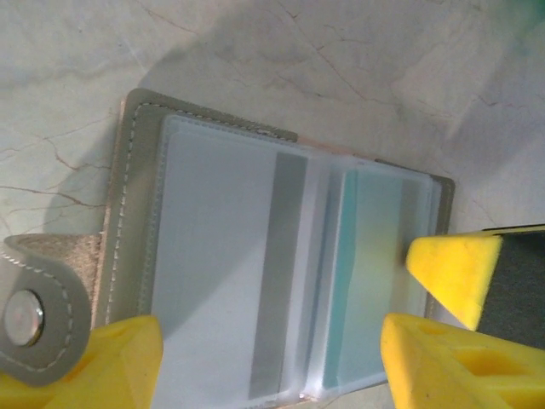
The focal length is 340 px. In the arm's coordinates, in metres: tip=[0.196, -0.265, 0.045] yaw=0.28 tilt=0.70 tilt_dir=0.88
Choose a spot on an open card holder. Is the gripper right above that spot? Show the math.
Open card holder: at (221, 273)
Where the gripper would land: (235, 309)
Error right in the image ≈ -0.005 m
Error up in the image ≈ 0.013 m
Image right, in the arm's axes = (cos(yaw), sin(yaw)) = (cos(0.28), sin(0.28)) = (0.961, 0.276)
Image up, in the arm's axes = (-sin(yaw), cos(yaw)) = (-0.276, 0.961)
Move = error right · image right + error up · image up = -0.005 · (0.961, 0.276) + 0.013 · (-0.276, 0.961) = (-0.008, 0.011) m
Goal = tip + move = (0.196, -0.265) + (-0.008, 0.011) = (0.188, -0.254) m
Distance to move = √((-0.008)² + 0.011²) = 0.014 m
Lined up (within 0.02 m)? 0.014 < 0.02, so yes
